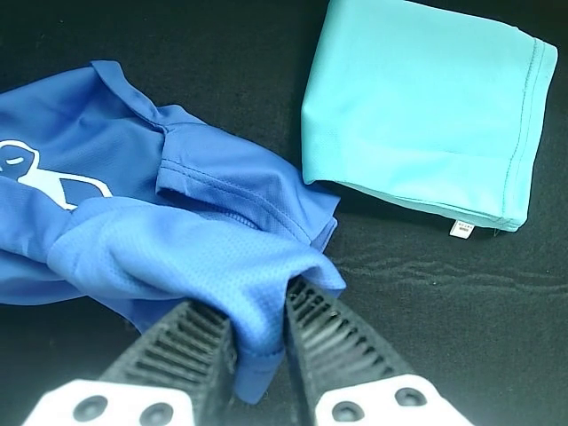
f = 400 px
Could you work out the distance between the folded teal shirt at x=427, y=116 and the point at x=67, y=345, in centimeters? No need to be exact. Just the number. 28
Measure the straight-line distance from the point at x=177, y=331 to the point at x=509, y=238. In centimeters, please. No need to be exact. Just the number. 29
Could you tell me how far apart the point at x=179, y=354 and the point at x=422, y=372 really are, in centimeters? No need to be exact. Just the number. 24
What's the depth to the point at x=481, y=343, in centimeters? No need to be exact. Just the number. 29
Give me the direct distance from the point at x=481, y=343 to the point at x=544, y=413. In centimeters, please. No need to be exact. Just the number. 7
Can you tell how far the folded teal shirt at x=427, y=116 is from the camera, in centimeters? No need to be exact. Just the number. 28
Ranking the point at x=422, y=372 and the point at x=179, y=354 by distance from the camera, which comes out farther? point at x=422, y=372
